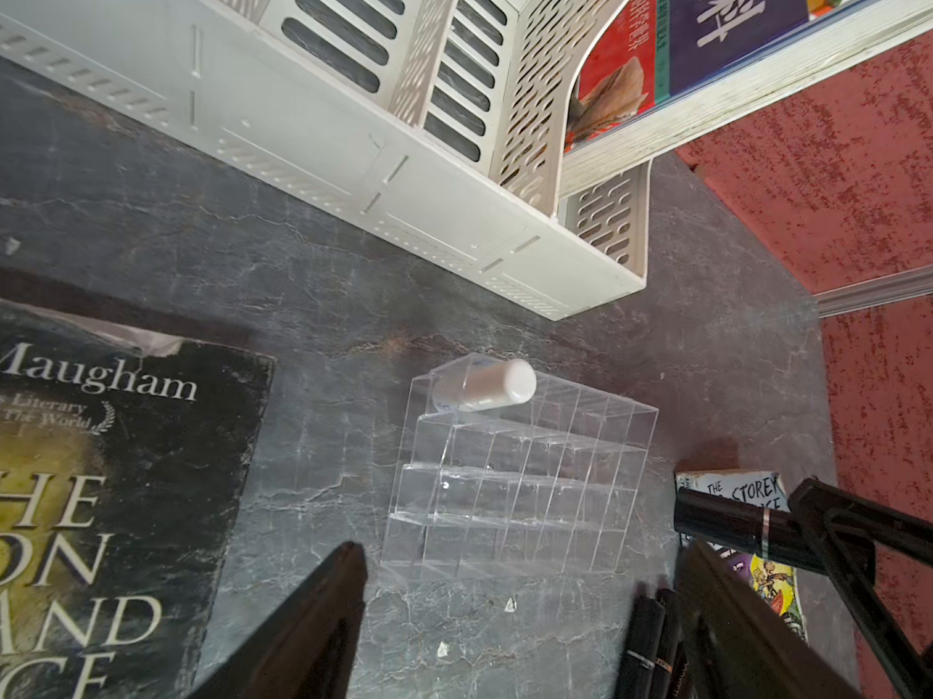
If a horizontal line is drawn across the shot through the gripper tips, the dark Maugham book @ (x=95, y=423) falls above it.
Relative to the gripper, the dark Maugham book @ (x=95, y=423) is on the left.
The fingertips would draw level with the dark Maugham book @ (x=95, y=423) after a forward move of 5.8cm.
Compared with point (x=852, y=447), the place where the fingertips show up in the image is lower.
